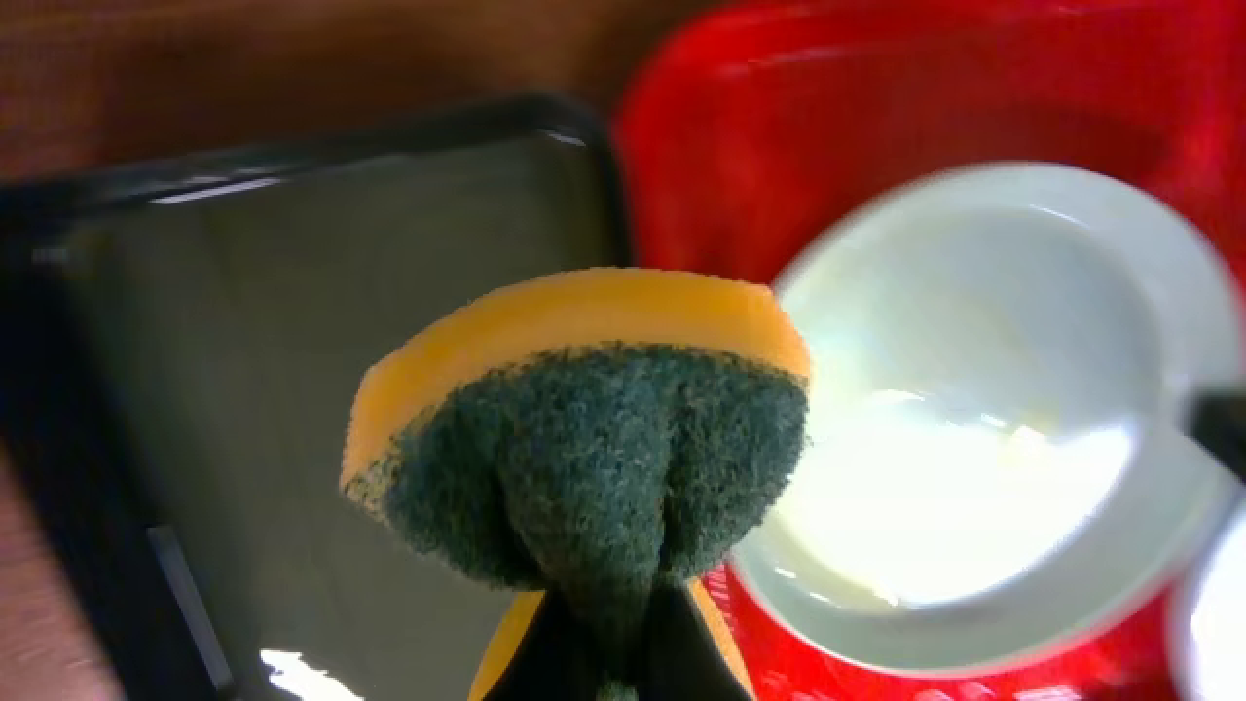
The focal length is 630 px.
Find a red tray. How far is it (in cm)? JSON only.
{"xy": [803, 104], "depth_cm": 20.2}
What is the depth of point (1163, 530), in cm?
24.0
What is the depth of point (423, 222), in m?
0.20
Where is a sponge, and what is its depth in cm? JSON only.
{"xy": [577, 431], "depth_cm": 6.6}
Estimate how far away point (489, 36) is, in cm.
19.4
